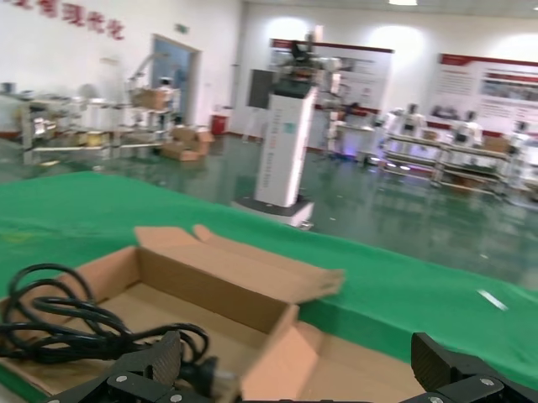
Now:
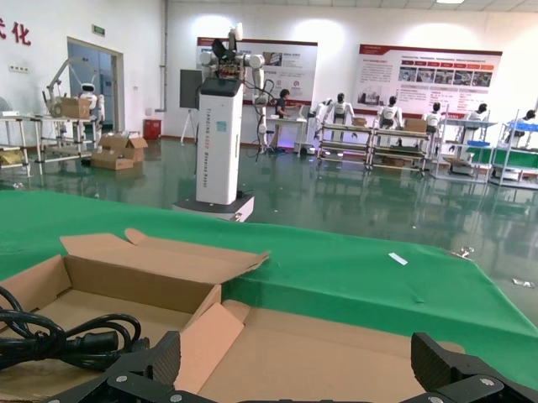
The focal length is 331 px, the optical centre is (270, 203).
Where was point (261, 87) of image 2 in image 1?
[332, 92]
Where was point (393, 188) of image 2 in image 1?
[461, 210]
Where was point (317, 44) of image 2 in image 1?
[393, 52]
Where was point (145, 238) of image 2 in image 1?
[212, 237]
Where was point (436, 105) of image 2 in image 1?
[522, 124]
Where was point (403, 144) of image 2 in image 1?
[478, 164]
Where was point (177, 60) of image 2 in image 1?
[250, 60]
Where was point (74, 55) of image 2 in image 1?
[158, 51]
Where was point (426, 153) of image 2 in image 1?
[504, 176]
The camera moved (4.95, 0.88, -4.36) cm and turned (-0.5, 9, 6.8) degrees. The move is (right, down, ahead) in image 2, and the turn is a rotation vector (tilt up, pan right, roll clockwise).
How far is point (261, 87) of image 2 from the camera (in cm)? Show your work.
Match in image 1: (332, 92)
Lens distortion: small
Without the rotation = (332, 92) rotated by (0.5, -9, -6.8) degrees = (266, 87)
Parallax in x = 266 - 261 = 5 px, too small to triangulate
Depth by eye ≈ 272.2 cm
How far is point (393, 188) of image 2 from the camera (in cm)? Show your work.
Match in image 1: (461, 210)
Lens distortion: small
Without the rotation = (461, 210) rotated by (0.5, -9, -6.8) degrees = (396, 189)
Parallax in x = 396 - 393 = 3 px, too small to triangulate
Depth by eye ≈ 477.9 cm
